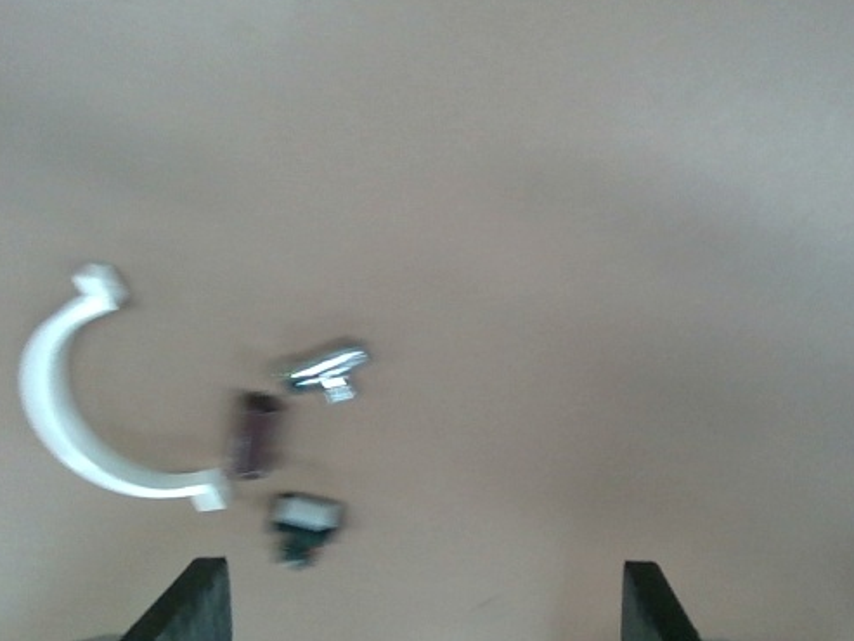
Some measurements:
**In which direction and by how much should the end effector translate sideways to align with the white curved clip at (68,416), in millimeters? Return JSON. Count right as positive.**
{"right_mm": -290}

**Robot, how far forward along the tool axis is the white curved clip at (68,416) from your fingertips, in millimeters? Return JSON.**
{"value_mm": 334}

